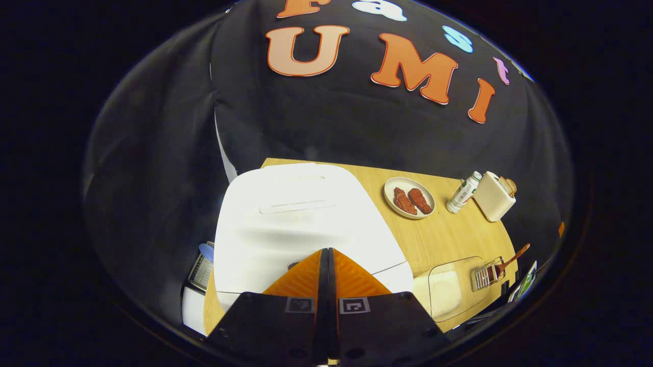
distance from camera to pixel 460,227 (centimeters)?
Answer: I'd say 43.6 cm.
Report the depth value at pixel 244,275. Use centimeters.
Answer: The camera is 13.9 cm from pixel 244,275.
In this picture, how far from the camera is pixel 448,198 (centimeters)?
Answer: 57.4 cm.
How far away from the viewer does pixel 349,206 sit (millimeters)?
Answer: Close to 242 mm.
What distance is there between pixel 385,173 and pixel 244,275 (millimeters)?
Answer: Best guess: 644 mm.
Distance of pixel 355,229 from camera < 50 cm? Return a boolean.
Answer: True
